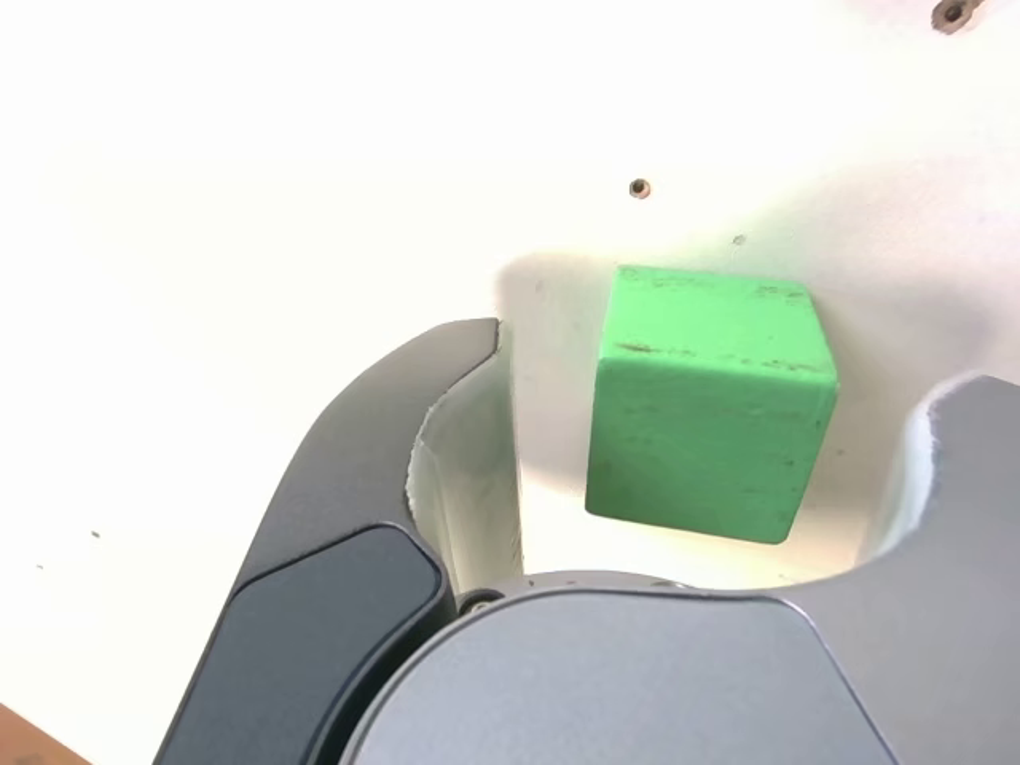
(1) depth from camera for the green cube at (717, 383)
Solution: About 9.7 cm.
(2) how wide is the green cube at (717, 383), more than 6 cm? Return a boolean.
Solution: False
